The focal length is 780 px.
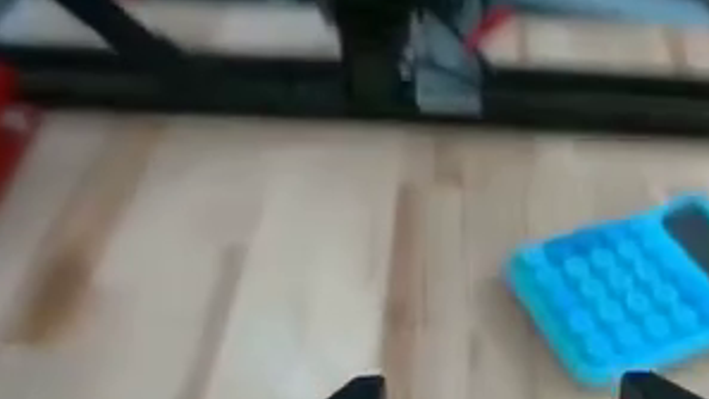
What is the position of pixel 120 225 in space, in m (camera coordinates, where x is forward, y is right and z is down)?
(0.544, -0.153, 0.019)

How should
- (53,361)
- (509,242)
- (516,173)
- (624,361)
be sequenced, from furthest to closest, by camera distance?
1. (516,173)
2. (509,242)
3. (53,361)
4. (624,361)

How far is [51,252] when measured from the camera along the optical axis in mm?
524

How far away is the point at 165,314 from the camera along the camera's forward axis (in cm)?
48.0

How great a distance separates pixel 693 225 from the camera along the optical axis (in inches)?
19.54

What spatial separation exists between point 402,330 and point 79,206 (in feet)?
0.805

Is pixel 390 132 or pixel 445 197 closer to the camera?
pixel 445 197

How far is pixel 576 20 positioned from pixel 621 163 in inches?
9.17

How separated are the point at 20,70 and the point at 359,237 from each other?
31.8 cm

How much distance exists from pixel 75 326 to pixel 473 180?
0.928 ft

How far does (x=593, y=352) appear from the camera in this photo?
41.4 cm

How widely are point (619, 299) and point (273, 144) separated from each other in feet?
0.950

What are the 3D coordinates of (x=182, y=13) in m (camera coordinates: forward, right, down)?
(0.764, -0.154, -0.169)

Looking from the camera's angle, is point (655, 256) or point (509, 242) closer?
point (655, 256)

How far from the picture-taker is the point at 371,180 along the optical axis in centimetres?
57.5

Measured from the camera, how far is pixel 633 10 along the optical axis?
0.805 m

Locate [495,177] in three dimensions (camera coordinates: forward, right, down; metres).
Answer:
(0.574, 0.105, -0.016)

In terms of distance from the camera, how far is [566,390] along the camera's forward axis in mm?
424

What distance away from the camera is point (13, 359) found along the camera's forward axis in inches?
18.02

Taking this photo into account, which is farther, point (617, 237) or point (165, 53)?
point (165, 53)

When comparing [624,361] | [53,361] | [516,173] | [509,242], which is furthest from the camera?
[516,173]

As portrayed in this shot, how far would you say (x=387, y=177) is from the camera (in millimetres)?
577

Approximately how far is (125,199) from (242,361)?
173 mm
